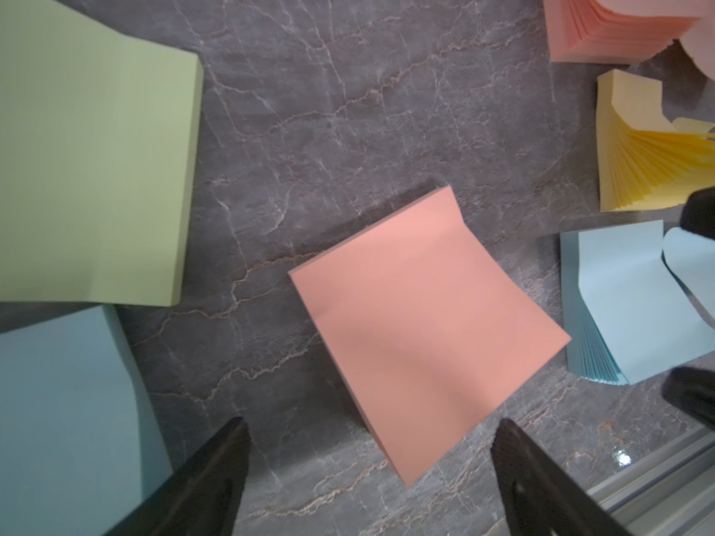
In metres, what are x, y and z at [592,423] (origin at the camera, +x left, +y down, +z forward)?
(-0.142, 0.088, 0.176)

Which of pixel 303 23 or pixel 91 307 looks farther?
pixel 303 23

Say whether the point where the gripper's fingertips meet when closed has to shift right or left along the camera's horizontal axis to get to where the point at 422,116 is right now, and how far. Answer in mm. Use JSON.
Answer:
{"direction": "right", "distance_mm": 27}

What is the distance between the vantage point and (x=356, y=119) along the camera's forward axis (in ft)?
0.409

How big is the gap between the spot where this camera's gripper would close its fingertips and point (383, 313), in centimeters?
3.8

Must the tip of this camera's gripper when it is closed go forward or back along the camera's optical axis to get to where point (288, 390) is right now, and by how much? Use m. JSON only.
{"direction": "forward", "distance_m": 0.022}

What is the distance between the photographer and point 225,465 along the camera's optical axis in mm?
85

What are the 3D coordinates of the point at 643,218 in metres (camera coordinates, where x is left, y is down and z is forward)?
(-0.187, -0.030, 0.189)

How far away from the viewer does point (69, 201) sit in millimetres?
85

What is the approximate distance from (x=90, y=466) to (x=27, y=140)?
0.277 ft

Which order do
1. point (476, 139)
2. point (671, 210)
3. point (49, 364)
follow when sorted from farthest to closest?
1. point (671, 210)
2. point (476, 139)
3. point (49, 364)

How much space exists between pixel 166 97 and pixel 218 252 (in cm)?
4.7

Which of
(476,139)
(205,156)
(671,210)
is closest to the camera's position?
(205,156)

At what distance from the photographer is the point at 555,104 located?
0.162 metres

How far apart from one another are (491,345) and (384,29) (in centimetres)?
13.1

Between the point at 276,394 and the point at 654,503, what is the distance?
0.274 metres

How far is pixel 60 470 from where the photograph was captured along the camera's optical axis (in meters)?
0.082

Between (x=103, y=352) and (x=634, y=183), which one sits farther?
(x=634, y=183)

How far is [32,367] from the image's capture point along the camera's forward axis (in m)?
0.085

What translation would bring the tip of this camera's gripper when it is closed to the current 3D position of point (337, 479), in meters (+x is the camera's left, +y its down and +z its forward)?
(0.011, 0.032, 0.028)

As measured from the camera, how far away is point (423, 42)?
0.135 metres

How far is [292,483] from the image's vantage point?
0.387 feet

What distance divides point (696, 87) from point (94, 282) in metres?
0.366

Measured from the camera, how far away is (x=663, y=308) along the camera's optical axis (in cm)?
16.3

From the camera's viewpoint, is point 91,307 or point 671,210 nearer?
point 91,307

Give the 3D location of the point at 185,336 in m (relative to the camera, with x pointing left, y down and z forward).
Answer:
(0.059, 0.022, 0.106)

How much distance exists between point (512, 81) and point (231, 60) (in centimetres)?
13.5
